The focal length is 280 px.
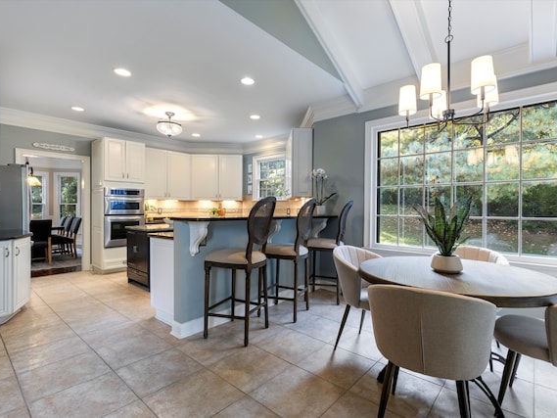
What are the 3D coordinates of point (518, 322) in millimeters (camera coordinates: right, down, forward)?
(1462, 691, 1628)

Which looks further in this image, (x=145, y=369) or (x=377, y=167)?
(x=377, y=167)

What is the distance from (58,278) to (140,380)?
3875mm

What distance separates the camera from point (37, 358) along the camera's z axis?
7.30 feet

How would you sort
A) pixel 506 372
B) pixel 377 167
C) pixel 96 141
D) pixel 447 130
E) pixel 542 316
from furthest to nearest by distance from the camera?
pixel 96 141
pixel 377 167
pixel 447 130
pixel 542 316
pixel 506 372

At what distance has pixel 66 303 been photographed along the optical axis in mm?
3479

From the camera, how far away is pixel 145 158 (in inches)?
224

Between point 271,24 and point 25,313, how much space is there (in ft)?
12.9

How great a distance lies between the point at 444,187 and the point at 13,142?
6307 mm

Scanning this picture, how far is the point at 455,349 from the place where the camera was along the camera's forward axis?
1.20m

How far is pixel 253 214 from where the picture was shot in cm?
233

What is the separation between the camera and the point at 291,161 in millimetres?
4541

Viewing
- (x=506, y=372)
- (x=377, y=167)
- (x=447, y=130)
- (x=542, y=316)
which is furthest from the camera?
(x=377, y=167)

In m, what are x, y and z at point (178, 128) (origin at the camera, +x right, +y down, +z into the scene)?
(-1.47, -1.19, 4.21)

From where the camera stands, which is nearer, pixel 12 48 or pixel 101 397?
pixel 101 397

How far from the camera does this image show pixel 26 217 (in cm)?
361

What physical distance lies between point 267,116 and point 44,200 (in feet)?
24.5

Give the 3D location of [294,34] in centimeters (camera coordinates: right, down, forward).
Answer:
(16, -171, 272)

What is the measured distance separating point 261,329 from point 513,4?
3.75 m

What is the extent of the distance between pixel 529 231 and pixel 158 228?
4.36m

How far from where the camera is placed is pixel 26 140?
4643 millimetres

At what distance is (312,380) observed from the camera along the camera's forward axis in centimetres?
189

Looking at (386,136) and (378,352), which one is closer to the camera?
(378,352)
